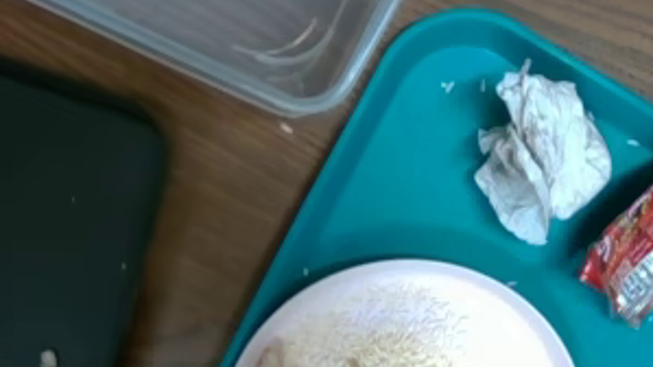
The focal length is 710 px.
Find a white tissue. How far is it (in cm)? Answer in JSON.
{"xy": [547, 171], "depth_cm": 32.6}
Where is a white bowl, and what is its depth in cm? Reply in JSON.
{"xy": [516, 348], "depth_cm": 36.8}
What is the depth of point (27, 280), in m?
0.34
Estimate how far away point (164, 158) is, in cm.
34.0
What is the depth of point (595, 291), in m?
0.38
